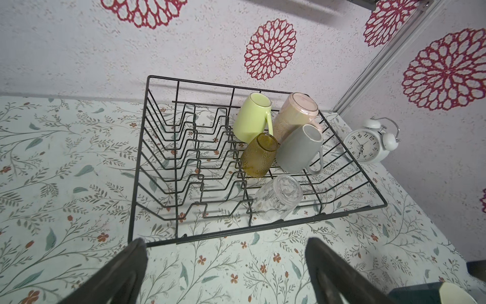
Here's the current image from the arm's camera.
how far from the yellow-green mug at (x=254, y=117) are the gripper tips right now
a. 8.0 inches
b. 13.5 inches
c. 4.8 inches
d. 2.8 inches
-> b
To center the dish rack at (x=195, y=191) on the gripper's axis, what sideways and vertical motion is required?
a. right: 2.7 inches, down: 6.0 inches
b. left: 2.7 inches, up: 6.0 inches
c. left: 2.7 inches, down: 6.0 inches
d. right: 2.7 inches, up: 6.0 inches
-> c
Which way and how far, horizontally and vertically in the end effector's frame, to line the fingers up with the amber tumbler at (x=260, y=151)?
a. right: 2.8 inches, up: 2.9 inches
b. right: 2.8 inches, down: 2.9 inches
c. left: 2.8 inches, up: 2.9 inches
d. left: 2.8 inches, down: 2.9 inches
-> b
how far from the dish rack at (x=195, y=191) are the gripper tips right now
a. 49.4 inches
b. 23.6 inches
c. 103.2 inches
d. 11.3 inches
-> d
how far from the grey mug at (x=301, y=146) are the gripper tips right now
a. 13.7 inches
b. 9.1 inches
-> a
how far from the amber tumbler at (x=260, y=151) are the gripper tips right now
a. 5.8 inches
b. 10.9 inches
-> b
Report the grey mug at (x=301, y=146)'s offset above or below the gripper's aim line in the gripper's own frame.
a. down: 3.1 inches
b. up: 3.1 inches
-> a
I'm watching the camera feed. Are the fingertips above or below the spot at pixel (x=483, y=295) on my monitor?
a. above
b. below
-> a
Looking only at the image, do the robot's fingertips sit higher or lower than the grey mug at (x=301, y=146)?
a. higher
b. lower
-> b
